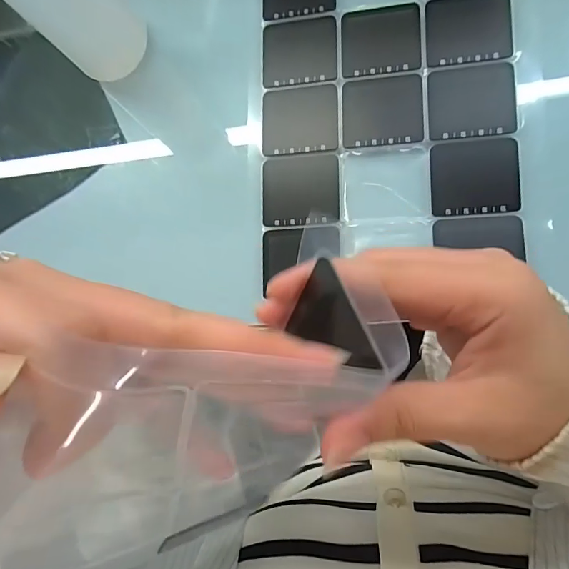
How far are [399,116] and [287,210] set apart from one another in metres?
0.101

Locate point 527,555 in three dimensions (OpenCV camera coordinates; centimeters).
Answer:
(12.3, 13.6, 19.3)

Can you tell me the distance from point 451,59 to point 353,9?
0.268ft

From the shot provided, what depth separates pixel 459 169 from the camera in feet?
0.910

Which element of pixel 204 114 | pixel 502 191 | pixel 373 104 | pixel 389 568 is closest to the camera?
pixel 389 568

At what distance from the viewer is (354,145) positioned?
0.973 ft

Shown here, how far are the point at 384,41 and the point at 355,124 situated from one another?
0.064 metres

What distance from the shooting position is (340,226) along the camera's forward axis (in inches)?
11.46

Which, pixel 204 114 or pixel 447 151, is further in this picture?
pixel 204 114

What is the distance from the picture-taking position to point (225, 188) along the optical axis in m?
0.514

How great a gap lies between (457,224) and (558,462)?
17.4 cm

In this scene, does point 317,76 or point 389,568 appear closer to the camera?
point 389,568

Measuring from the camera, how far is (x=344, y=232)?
28.8 cm

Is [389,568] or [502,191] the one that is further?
[502,191]

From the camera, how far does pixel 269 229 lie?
0.304m

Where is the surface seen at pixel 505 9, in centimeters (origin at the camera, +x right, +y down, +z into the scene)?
(15.2, -18.6, 28.4)

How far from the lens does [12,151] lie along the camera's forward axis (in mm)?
1595

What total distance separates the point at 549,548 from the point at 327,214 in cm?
23.2

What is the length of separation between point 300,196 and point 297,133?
0.048 m

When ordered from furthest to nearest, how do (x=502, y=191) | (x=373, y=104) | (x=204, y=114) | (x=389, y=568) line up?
(x=204, y=114) > (x=373, y=104) > (x=502, y=191) > (x=389, y=568)

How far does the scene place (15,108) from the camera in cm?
157.2

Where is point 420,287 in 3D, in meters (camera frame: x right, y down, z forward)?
(0.048, 0.001, 0.140)

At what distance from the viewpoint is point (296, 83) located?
1.028ft
